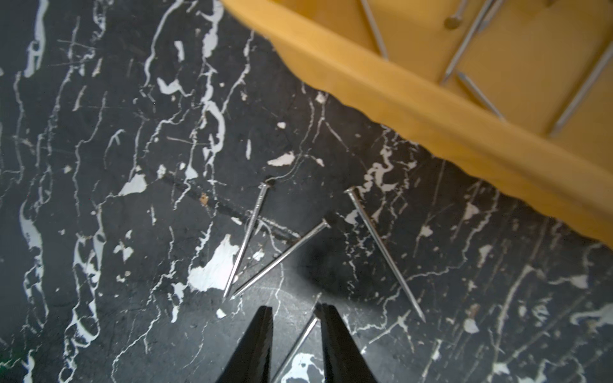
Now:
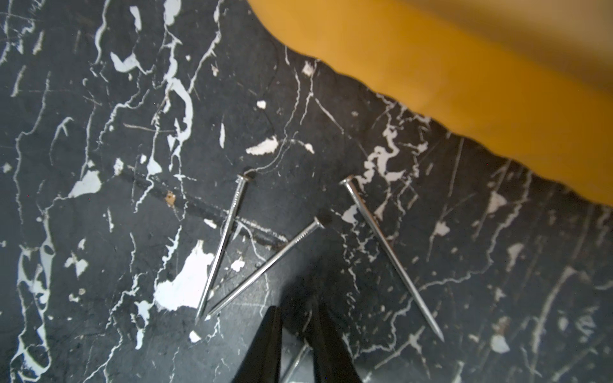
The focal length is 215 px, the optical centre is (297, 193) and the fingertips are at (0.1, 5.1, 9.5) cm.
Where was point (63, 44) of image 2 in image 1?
[117, 69]
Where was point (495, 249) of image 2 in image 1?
[469, 249]
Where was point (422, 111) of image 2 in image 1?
[411, 139]
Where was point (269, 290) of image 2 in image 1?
[284, 277]
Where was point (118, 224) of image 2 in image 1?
[159, 218]
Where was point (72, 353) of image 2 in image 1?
[118, 324]
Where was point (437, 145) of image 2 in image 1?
[424, 164]
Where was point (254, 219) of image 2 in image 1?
[273, 218]
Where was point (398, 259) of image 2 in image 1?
[390, 254]
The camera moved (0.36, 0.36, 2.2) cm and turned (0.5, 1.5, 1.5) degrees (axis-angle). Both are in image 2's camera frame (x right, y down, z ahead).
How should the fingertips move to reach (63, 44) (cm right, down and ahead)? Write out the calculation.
In image 1: (117, 69)
Lens distortion: small
With the camera's turn undone = (117, 69) rotated by (-0.5, -1.5, -1.5) degrees = (105, 74)
Shift in x = 105 - 63 = 42 px
Pixels from centre = 105 - 297 = -192 px
Depth = (focal length * move right - pixels from centre * move ahead) / shift = (215 * 0.36 - (-192) * 2.2) / 42 = (77.4 - (-422.4)) / 42 = 499.8 / 42 = 11.9 cm
Right of the camera ~ -13.0 cm
Down from the camera ~ -7.7 cm
From the fingertips = (right, down, depth) - fingertips = (-13.0, -7.7, 11.9) - (0.1, 5.1, 9.5) = (-13.1, -12.8, 2.4) cm
Is that point where the fingertips would close? no
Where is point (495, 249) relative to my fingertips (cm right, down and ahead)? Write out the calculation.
In image 1: (469, 249)
Lens distortion: small
With the camera's turn undone = (469, 249) rotated by (-0.5, -1.5, -1.5) degrees = (462, 245)
Shift in x = 462 - 495 = -33 px
Pixels from centre = 462 - 297 = 165 px
Depth = (focal length * move right - pixels from centre * move ahead) / shift = (215 * 0.36 - 165 * 2.2) / (-33) = (77.4 - 363) / (-33) = -285.6 / (-33) = 8.7 cm
Right of the camera ~ 8.0 cm
Down from the camera ~ 2.1 cm
From the fingertips = (right, down, depth) - fingertips = (8.0, 2.1, 8.7) - (0.1, 5.1, 9.5) = (7.9, -3.0, -0.8) cm
Is that point where the fingertips would close? no
